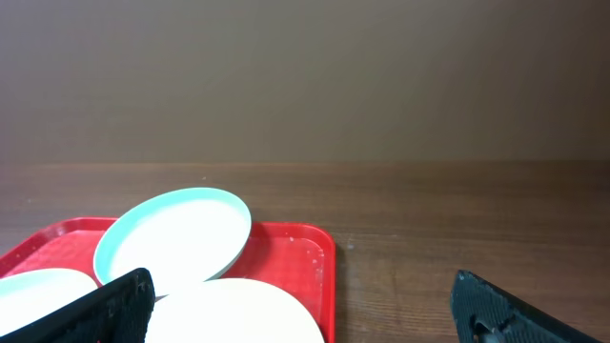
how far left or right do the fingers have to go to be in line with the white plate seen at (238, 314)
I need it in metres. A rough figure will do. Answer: Left: 0.06 m.
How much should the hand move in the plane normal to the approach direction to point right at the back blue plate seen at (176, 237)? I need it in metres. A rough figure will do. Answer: Left: 0.17 m, then down: 0.18 m.
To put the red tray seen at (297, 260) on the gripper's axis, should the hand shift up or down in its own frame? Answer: Down.
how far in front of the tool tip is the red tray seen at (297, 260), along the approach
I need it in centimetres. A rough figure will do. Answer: 22 cm.
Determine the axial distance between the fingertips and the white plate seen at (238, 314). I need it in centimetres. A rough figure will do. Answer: 14 cm.
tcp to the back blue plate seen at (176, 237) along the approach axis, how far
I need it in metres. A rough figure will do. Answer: 0.26 m.
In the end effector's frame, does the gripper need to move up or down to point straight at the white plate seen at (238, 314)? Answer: Down.
